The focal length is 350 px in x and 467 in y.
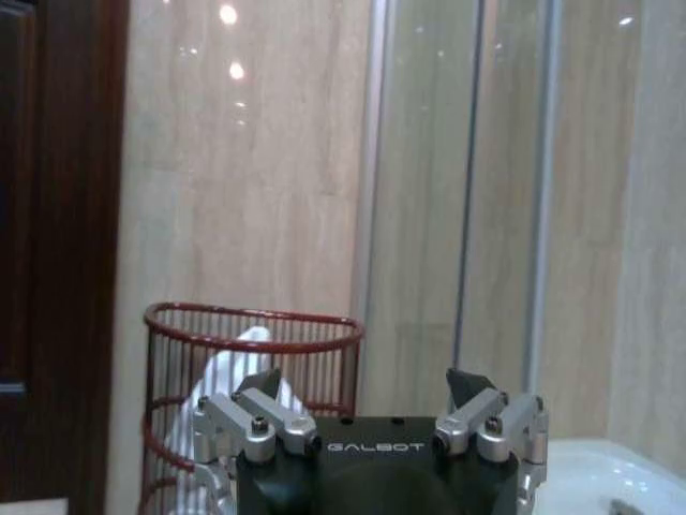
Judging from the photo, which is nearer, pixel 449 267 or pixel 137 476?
pixel 449 267

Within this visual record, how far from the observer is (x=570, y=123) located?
100.2 cm

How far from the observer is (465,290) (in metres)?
0.47

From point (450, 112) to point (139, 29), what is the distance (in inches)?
24.83

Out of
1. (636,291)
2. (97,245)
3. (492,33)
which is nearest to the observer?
(492,33)

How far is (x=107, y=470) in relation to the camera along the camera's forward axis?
2.298 ft

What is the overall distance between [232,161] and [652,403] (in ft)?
3.93

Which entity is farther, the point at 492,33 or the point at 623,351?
the point at 623,351

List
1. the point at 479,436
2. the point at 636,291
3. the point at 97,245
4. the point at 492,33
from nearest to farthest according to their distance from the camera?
1. the point at 479,436
2. the point at 492,33
3. the point at 97,245
4. the point at 636,291

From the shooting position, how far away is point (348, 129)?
82.1cm

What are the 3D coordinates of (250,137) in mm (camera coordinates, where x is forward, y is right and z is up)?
(764, -210, 203)

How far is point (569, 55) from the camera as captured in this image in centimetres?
99.6

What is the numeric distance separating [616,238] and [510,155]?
0.88 metres

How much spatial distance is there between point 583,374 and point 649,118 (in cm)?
60.5

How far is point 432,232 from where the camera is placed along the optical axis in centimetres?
56.6

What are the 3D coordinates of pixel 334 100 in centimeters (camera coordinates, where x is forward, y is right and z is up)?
(81.1, -2.6, 28.1)

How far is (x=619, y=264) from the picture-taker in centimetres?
105.3

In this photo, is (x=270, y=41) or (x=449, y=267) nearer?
(x=449, y=267)

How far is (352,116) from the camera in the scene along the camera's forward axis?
822 mm

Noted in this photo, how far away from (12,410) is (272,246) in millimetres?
623

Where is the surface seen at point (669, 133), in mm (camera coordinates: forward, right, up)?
(978, 915, 269)

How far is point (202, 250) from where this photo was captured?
29.32 inches

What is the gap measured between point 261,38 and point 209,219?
1.049ft
